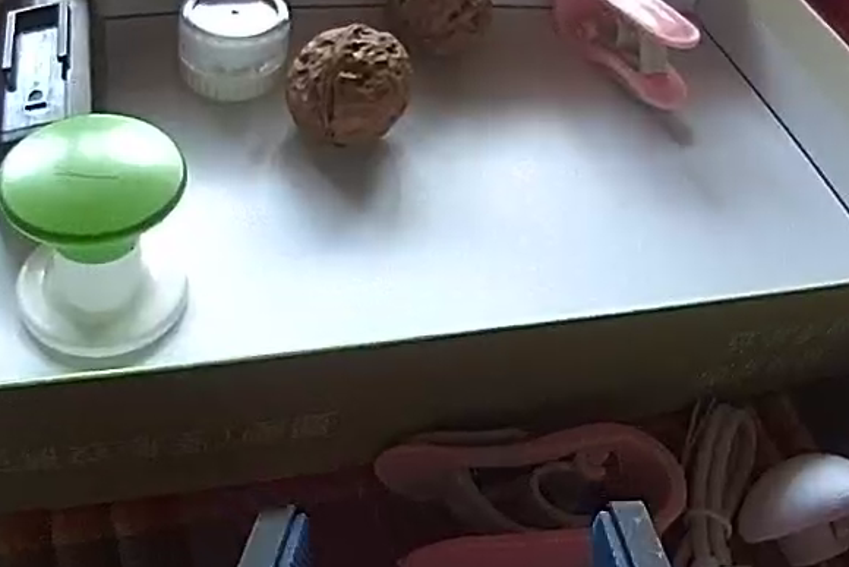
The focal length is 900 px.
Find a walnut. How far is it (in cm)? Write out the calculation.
Pixel: (349, 79)
Edge pixels: (289, 74), (409, 94)
Size in pixels = √((409 − 289)² + (94 − 74)²) = 122 px
Physical size ≈ 2.7 cm
Depth = focal length × physical size ÷ size in pixels = 900 × 2.7 ÷ 122 = 19.9 cm
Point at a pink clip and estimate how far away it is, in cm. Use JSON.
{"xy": [609, 19], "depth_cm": 24.1}
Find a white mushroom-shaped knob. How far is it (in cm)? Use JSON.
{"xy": [804, 503], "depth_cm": 14.3}
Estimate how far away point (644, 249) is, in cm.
20.4
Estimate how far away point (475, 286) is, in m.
0.19
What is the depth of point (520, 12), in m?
0.26
